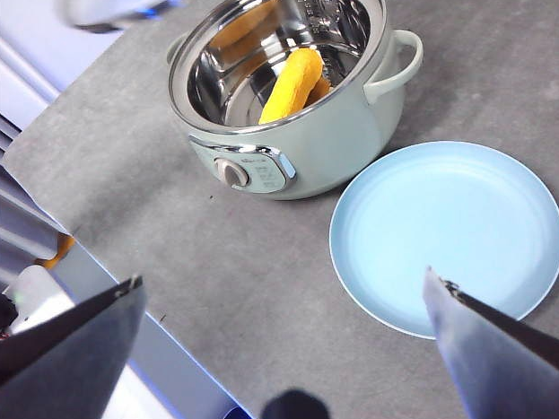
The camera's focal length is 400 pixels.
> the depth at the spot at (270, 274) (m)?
~0.432 metres
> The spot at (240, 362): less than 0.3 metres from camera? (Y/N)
N
